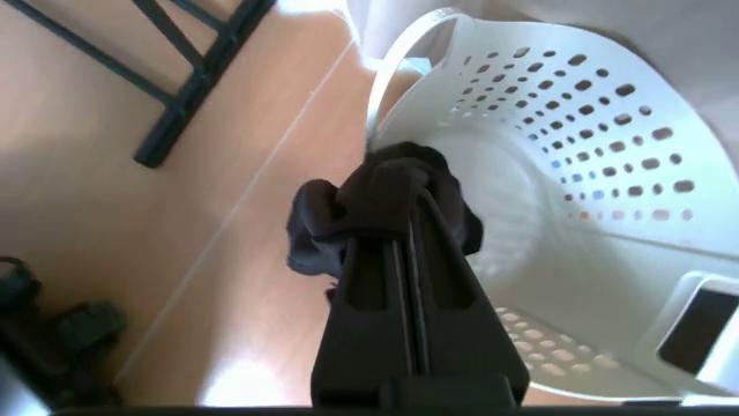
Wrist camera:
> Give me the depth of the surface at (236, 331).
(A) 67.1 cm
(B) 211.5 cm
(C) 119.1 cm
A
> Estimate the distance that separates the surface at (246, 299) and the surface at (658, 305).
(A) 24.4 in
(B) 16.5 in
A
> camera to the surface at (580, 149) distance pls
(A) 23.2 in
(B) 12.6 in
A
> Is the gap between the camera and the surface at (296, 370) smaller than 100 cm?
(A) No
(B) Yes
B
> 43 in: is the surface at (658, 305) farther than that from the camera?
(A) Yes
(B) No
B
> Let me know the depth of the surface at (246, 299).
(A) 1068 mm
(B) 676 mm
B
